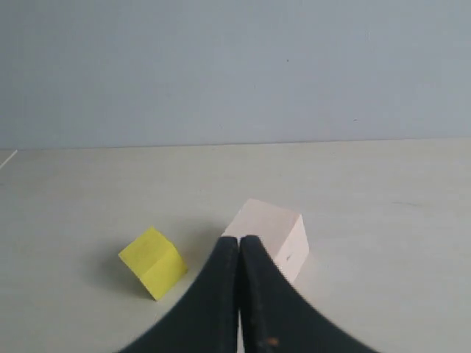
how long is the bright yellow cube at pixel [151, 257] actually, not in the image
Tell me briefly.
Maybe 8.2 cm.

How far is it from the largest pale wood cube at pixel [278, 226] over to the bright yellow cube at pixel [151, 257]? Tell me briefly.
Around 17.8 cm, point to point.

